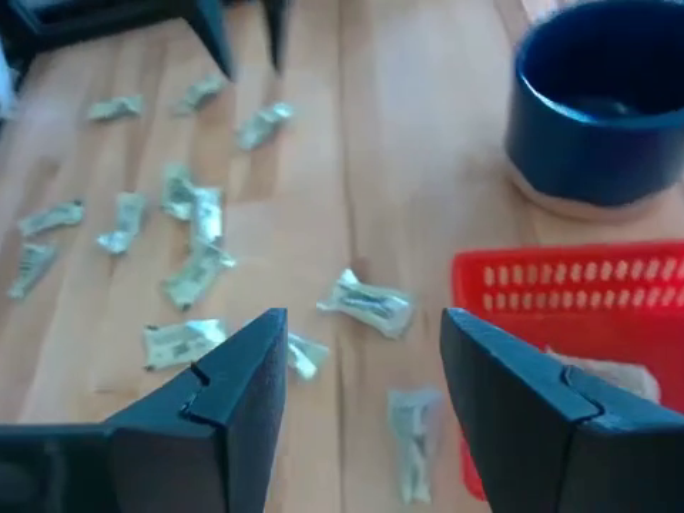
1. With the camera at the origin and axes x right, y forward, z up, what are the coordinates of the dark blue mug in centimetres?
(18.6, 28.6, 11.8)
